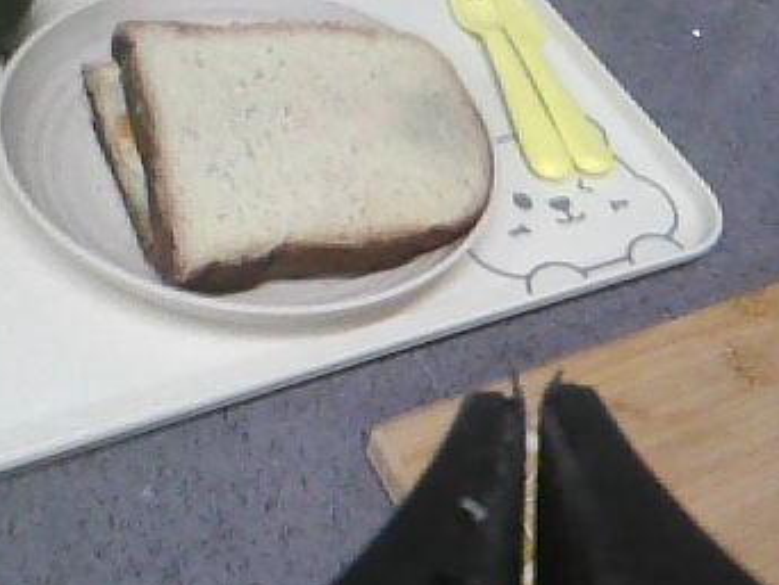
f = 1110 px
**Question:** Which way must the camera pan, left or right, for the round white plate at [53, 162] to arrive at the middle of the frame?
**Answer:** left

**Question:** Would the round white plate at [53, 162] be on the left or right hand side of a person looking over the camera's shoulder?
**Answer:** left

